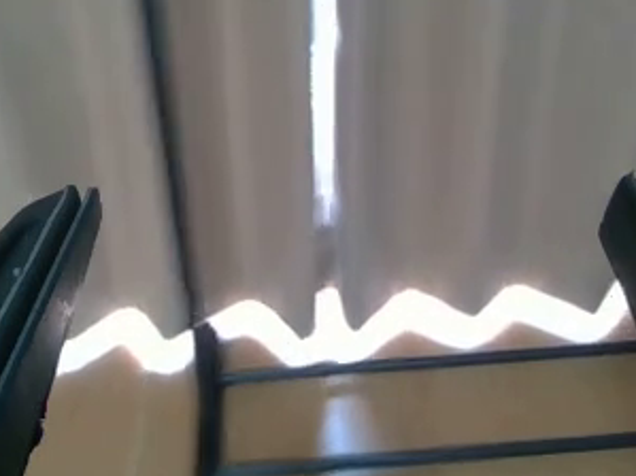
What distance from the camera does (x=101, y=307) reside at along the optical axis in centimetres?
108.8

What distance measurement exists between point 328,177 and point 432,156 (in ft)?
0.489

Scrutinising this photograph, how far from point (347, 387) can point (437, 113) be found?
41.1 centimetres

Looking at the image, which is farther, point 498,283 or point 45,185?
point 498,283

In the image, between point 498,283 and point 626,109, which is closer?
point 626,109

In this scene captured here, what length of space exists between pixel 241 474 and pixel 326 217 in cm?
35.9

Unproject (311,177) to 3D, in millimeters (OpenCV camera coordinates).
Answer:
(-8, -81, 926)

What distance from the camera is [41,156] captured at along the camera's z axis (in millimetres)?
894

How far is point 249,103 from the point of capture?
900mm

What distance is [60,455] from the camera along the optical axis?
0.935 meters

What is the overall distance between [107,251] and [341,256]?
0.347 metres

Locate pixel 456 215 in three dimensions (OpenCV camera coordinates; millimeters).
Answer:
(199, -33, 1011)

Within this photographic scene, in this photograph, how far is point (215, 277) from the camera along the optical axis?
1.065 m

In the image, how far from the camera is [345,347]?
1.069 metres

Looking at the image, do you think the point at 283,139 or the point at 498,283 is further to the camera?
the point at 498,283

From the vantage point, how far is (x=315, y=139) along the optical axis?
0.901 m

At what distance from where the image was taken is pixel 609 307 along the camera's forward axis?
43.58 inches

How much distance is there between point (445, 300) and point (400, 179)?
234mm

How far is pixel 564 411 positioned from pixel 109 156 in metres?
0.717

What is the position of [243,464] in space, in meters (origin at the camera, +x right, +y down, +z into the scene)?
(-0.096, 0.294, 0.903)

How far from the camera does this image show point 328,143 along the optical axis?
2.971 ft
